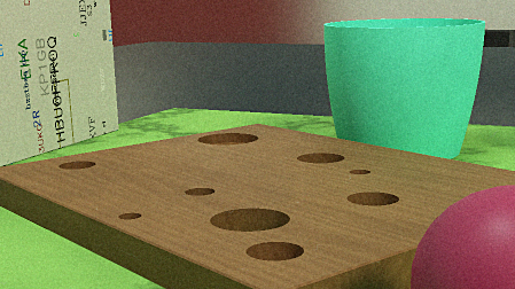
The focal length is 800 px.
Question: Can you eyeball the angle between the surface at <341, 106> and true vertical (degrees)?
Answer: 10

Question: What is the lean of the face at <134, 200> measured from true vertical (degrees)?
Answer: 90

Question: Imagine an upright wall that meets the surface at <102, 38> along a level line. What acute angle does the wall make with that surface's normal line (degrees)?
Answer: 90

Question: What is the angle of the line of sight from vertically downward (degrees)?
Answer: 79

